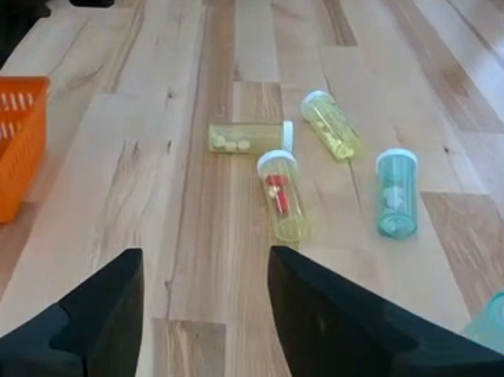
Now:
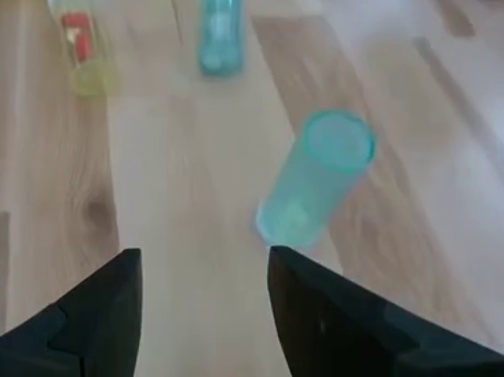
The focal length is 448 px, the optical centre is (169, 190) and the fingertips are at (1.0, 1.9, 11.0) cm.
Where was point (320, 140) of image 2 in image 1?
[503, 315]
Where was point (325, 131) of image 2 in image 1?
out of view
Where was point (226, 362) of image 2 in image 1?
out of view
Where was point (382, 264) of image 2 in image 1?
out of view
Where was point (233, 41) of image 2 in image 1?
[408, 213]
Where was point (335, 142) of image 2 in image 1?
out of view
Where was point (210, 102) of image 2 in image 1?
[388, 260]
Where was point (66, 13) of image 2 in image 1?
[271, 175]
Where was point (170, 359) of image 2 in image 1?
out of view
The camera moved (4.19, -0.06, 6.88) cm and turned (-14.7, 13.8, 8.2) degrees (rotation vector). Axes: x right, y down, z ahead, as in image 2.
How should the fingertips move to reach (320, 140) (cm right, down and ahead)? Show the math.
Match in image 1: (503, 315)
Lens distortion: small, but the point shifts too little to triangulate reliably
Estimated depth ≈ 13.7 cm
Right of the camera = (x − centre x) × depth ÷ focal length = (320 − 169) × 13.7 ÷ 448 = 4.6 cm
Down from the camera = (y − centre y) × depth ÷ focal length = (140 − 190) × 13.7 ÷ 448 = -1.5 cm
From the fingertips = (right, down, depth) − fingertips = (4.6, -1.5, 13.7) − (1.0, 1.9, 11.0) = (3.6, -3.4, 2.7) cm
Between the fingers? no
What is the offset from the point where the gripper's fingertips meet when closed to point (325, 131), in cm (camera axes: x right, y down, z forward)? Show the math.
Match in image 1: out of view, so can't triangulate
Estimated depth ≈ 13.8 cm
Right of the camera = (x − centre x) × depth ÷ focal length = (325 − 169) × 13.8 ÷ 448 = 4.8 cm
Down from the camera = (y − centre y) × depth ÷ focal length = (131 − 190) × 13.8 ÷ 448 = -1.8 cm
From the fingertips = (right, down, depth) − fingertips = (4.8, -1.8, 13.8) − (1.0, 1.9, 11.0) = (3.8, -3.7, 2.8) cm
Between the fingers? no
